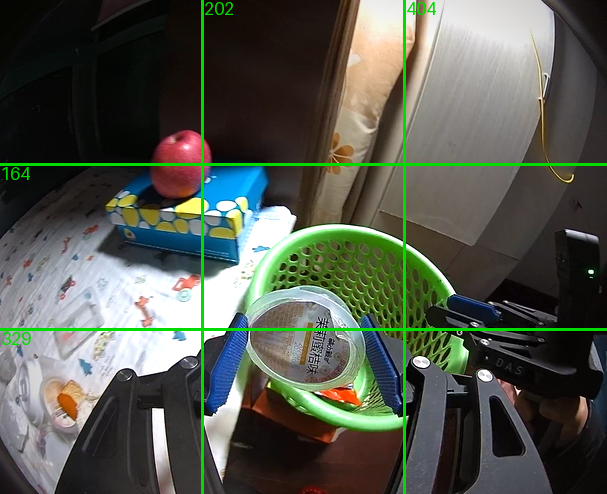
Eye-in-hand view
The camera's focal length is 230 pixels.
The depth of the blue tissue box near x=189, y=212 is 25 centimetres.
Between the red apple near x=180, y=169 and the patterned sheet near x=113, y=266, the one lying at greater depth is the patterned sheet.
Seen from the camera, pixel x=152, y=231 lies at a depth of 28 centimetres.
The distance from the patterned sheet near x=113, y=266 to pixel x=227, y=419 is 29 centimetres.
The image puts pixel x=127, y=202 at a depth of 26 centimetres.
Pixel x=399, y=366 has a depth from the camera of 7 centimetres.
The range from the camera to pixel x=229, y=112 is 31 centimetres.
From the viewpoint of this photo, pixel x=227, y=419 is 18 centimetres away.
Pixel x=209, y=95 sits 29 centimetres from the camera.
